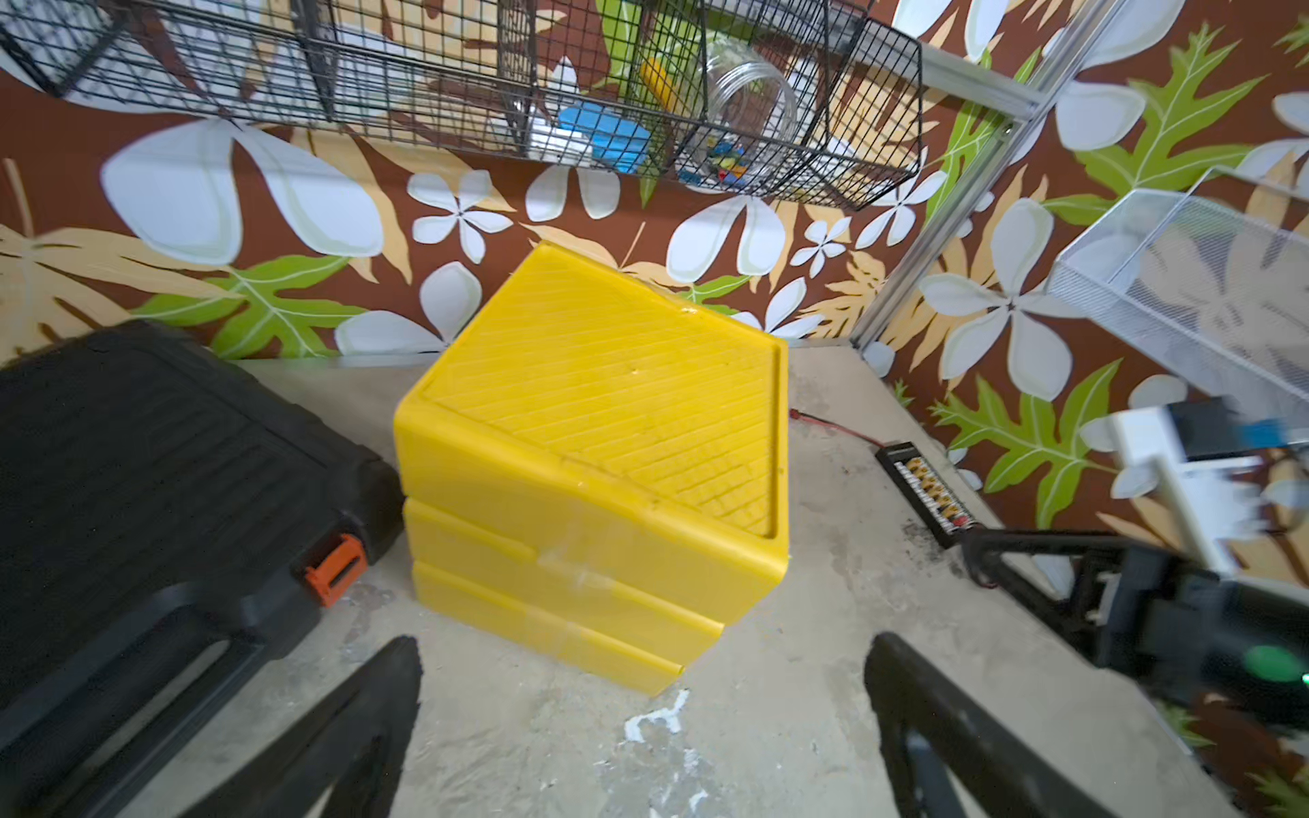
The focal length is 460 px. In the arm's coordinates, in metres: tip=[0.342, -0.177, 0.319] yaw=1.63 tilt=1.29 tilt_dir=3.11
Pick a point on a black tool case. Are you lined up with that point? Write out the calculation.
Black tool case: at (198, 515)
Spot straight below the gripper: below the picture
Offset right in the picture ≈ -0.236 m
Offset up in the picture ≈ 0.133 m
Picture right, in the arm's axes = (cos(yaw), sin(yaw)) = (cos(1.63), sin(1.63)) = (-0.059, 0.998)
Picture up, in the arm's axes = (-sin(yaw), cos(yaw)) = (-0.998, -0.059)
Move = offset right × picture right + offset up × picture up = -0.236 × (-0.059, 0.998) + 0.133 × (-0.998, -0.059) = (-0.119, -0.243) m
Goal = tip + move = (0.342, -0.177) + (-0.119, -0.243) = (0.223, -0.420) m
Distance to move = √((-0.119)² + (-0.243)²) = 0.271 m
Lined up (within 0.02 m)? 0.271 ≥ 0.02, so no
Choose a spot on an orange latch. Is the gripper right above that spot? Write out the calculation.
Orange latch: at (343, 566)
Spot straight below the gripper: below the picture
Offset right in the picture ≈ -0.150 m
Offset up in the picture ≈ 0.125 m
Picture right, in the arm's axes = (cos(yaw), sin(yaw)) = (cos(1.63), sin(1.63)) = (-0.059, 0.998)
Picture up, in the arm's axes = (-sin(yaw), cos(yaw)) = (-0.998, -0.059)
Move = offset right × picture right + offset up × picture up = -0.150 × (-0.059, 0.998) + 0.125 × (-0.998, -0.059) = (-0.116, -0.157) m
Goal = tip + move = (0.342, -0.177) + (-0.116, -0.157) = (0.226, -0.334) m
Distance to move = √((-0.116)² + (-0.157)²) = 0.195 m
Lined up (within 0.02 m)? 0.195 ≥ 0.02, so no
